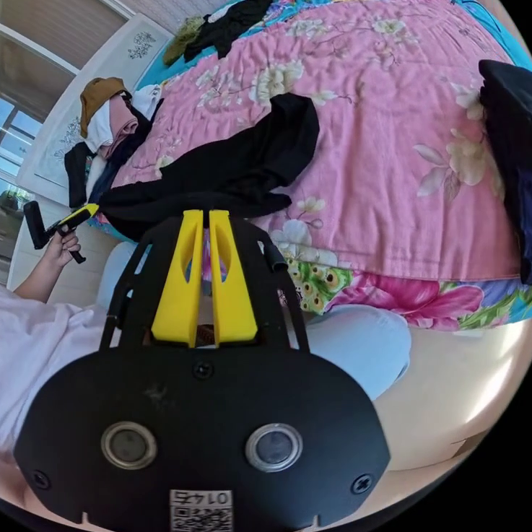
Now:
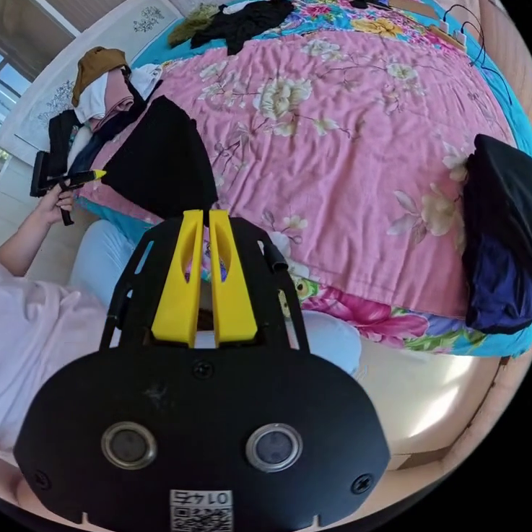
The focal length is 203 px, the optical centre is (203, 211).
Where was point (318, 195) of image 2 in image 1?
[331, 169]
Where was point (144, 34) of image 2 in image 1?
[140, 60]
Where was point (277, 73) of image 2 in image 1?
[267, 62]
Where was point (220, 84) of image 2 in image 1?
[216, 88]
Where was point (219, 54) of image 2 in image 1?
[211, 60]
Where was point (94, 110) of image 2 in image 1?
[103, 138]
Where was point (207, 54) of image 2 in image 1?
[200, 63]
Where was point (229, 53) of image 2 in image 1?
[219, 57]
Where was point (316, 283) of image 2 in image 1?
[347, 270]
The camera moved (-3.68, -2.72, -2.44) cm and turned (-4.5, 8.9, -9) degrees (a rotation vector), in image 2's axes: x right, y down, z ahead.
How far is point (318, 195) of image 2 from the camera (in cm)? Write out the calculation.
In image 1: (331, 169)
Lens distortion: too large to triangulate
Estimated depth ≈ 29.9 cm
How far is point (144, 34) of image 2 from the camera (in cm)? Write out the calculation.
In image 1: (140, 60)
Lens distortion: too large to triangulate
Estimated depth ≈ 116.0 cm
